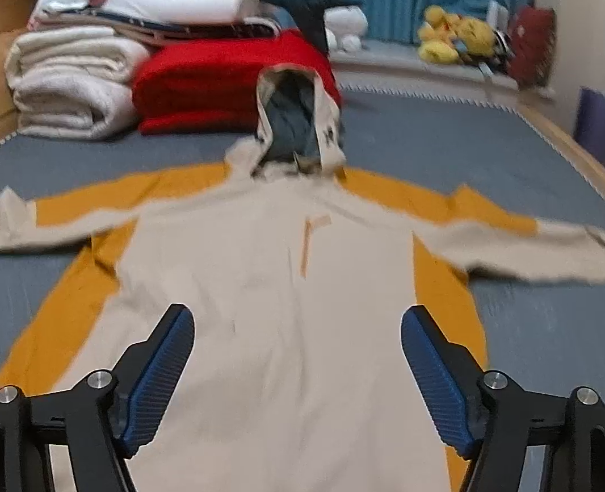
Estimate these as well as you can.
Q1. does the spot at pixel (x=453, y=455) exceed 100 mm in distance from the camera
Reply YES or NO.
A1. YES.

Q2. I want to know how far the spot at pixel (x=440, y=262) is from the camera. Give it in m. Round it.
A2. 0.50 m.

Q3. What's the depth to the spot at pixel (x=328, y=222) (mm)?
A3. 595 mm.

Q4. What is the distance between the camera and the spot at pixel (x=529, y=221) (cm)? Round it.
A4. 56 cm.

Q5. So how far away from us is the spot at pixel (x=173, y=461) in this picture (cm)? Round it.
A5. 28 cm.

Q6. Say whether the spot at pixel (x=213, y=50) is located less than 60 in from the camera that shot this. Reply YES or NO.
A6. YES.

